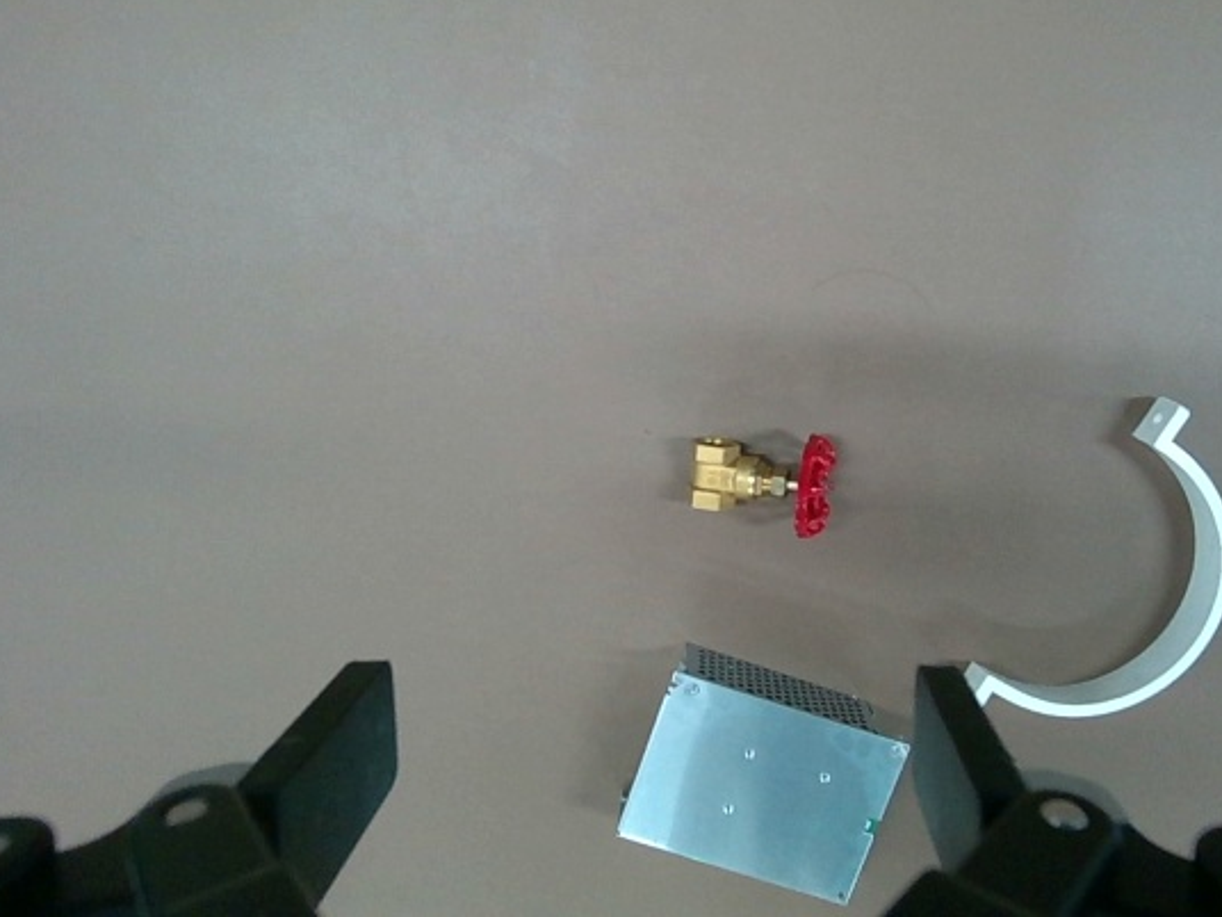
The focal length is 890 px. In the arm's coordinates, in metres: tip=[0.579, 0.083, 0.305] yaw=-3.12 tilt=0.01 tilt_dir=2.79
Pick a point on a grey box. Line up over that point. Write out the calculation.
Grey box: at (764, 781)
Spot straight below the gripper: (685, 442)
Error right in the picture ≈ 0.038 m
Error up in the picture ≈ -0.174 m
Picture right, in the arm's axes = (cos(yaw), sin(yaw)) = (cos(-3.12), sin(-3.12)) = (-1.000, -0.022)
Picture up, in the arm's axes = (-sin(yaw), cos(yaw)) = (0.022, -1.000)
Move = error right * picture right + error up * picture up = 0.038 * (-1.000, -0.022) + (-0.174) * (0.022, -1.000) = (-0.042, 0.173) m
Goal = tip + move = (0.579, 0.083) + (-0.042, 0.173) = (0.537, 0.256) m
Distance to move = sqrt((-0.042)^2 + 0.173^2) = 0.178 m
Lined up already (within 0.02 m)? 0.178 >= 0.02, so no
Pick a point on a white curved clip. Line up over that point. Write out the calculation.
White curved clip: at (1161, 664)
Spot straight below the gripper: (685, 442)
Error right in the picture ≈ 0.254 m
Error up in the picture ≈ -0.125 m
Picture right, in the arm's axes = (cos(yaw), sin(yaw)) = (cos(-3.12), sin(-3.12)) = (-1.000, -0.022)
Picture up, in the arm's axes = (-sin(yaw), cos(yaw)) = (0.022, -1.000)
Move = error right * picture right + error up * picture up = 0.254 * (-1.000, -0.022) + (-0.125) * (0.022, -1.000) = (-0.257, 0.119) m
Goal = tip + move = (0.579, 0.083) + (-0.257, 0.119) = (0.322, 0.202) m
Distance to move = sqrt((-0.257)^2 + 0.119^2) = 0.283 m
Lined up already (within 0.02 m)? 0.283 >= 0.02, so no
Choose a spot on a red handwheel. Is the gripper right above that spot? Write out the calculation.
Red handwheel: at (810, 507)
Spot straight below the gripper: (685, 442)
Error right in the picture ≈ 0.062 m
Error up in the picture ≈ -0.027 m
Picture right, in the arm's axes = (cos(yaw), sin(yaw)) = (cos(-3.12), sin(-3.12)) = (-1.000, -0.022)
Picture up, in the arm's axes = (-sin(yaw), cos(yaw)) = (0.022, -1.000)
Move = error right * picture right + error up * picture up = 0.062 * (-1.000, -0.022) + (-0.027) * (0.022, -1.000) = (-0.063, 0.026) m
Goal = tip + move = (0.579, 0.083) + (-0.063, 0.026) = (0.516, 0.109) m
Distance to move = sqrt((-0.063)^2 + 0.026^2) = 0.068 m
Lined up (within 0.02 m)? 0.068 >= 0.02, so no
